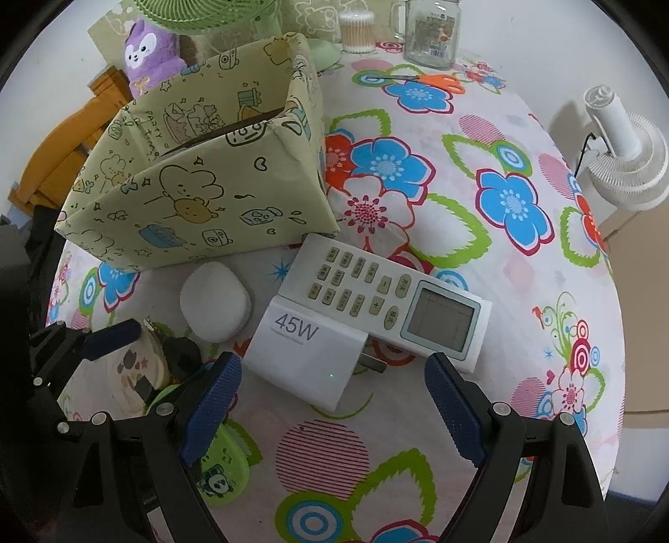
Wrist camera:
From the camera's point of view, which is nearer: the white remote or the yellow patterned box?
The yellow patterned box.
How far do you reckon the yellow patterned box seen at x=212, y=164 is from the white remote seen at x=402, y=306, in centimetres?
Around 11.8 cm.
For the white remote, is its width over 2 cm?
Yes.
